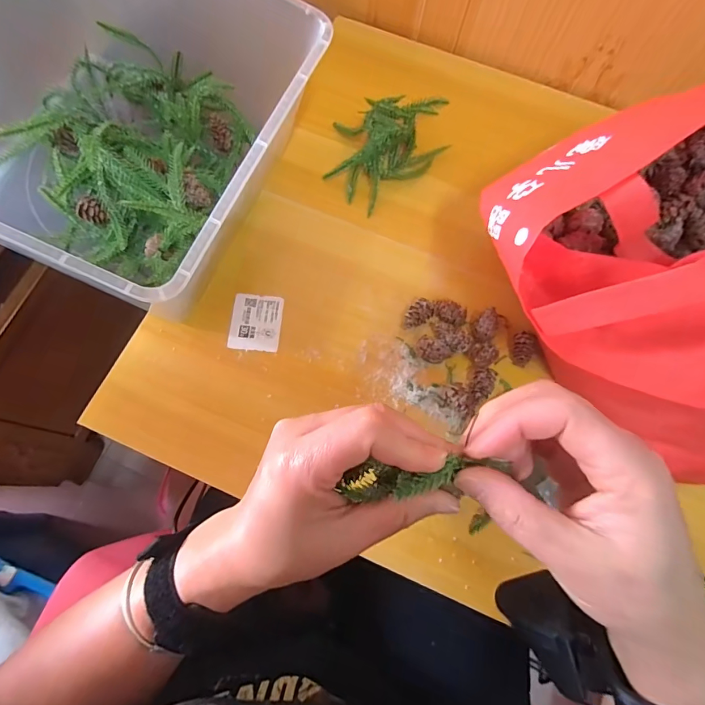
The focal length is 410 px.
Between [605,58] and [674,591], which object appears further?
[605,58]

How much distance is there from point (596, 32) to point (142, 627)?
690 millimetres

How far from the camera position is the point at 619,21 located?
0.465 meters

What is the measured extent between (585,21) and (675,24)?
0.283 ft

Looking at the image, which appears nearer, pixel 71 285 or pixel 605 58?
pixel 605 58

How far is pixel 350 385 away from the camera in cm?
39.5

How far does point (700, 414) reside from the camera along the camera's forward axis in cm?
32.0

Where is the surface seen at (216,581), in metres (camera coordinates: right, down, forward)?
(-0.065, 0.108, 0.195)

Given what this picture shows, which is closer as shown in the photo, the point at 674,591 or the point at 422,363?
the point at 674,591

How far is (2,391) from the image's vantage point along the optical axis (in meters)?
0.536

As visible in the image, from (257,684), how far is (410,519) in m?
0.217

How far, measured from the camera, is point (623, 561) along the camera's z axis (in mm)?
161

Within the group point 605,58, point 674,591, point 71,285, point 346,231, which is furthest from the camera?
point 71,285

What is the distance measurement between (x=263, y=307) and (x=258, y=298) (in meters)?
0.011

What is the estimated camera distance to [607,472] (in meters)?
0.161

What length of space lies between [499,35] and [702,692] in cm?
63.0

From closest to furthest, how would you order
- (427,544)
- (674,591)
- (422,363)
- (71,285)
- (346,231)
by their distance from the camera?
(674,591) → (427,544) → (422,363) → (346,231) → (71,285)

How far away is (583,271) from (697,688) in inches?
9.04

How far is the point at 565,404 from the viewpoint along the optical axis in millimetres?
162

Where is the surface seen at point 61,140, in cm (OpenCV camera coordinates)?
(-28.1, -20.5, 38.5)

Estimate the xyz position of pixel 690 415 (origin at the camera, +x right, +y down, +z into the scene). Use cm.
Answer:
(25.1, 4.6, 32.2)

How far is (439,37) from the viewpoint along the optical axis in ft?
1.790

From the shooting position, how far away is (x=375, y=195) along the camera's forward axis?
0.457m
